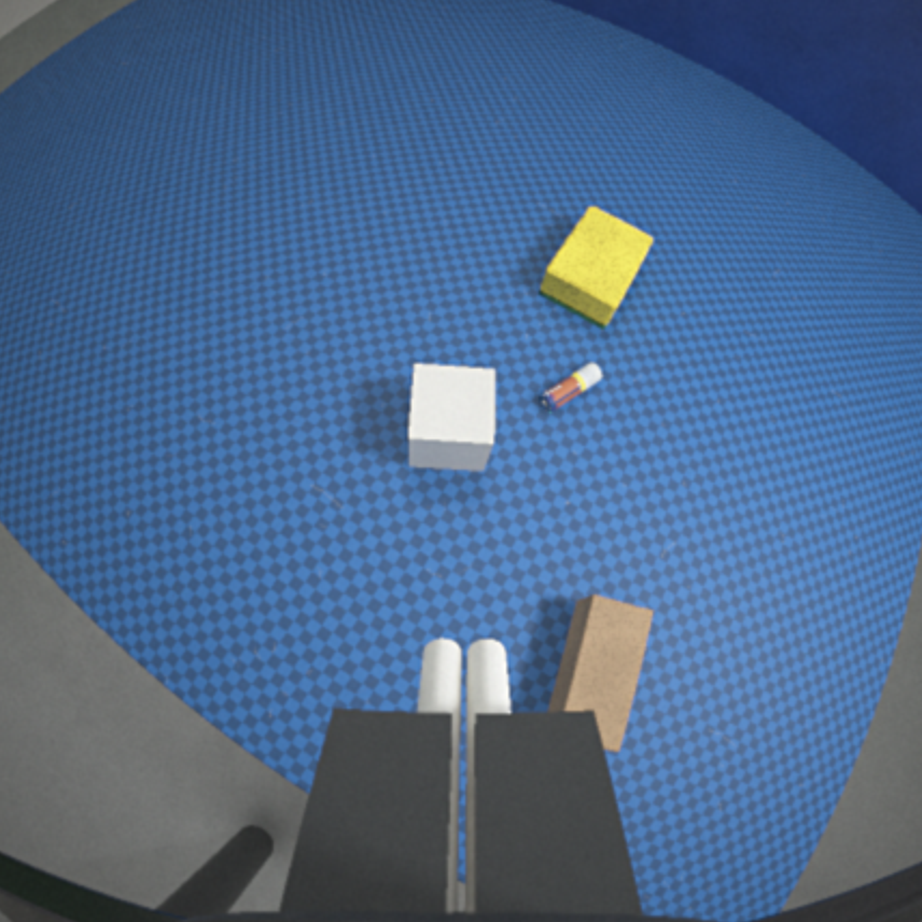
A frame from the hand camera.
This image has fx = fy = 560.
Input: fingertips to the battery under 6 in?
Output: No.
Input: I'm trying to aim at the sponge at (595, 266) — tell me the sideways and up/down shift.
Output: 3.9 in to the right and 3.4 in up, roughly.
Input: How far should the hand move laterally to line up with the box at (602, 664)?
Output: Something like 3.2 in to the right.
Input: Pixel (378, 462) or the block at (451, 416) — which is the hand nearer to?
Output: The answer is the block at (451, 416).
Input: Distance and direction, both horizontal and vertical, from the gripper's aim to pixel (671, 744)?
Output: Move 5.5 in to the right and 8.2 in down to align with pixel (671, 744).
Input: Suppose you drive the end effector forward by 10 in. Would you still come up short of the box at (602, 664)?
Output: No.
Input: How far must I push the gripper forward so the fingertips line up with the sponge at (595, 266)?
Output: Something like 13.9 in.
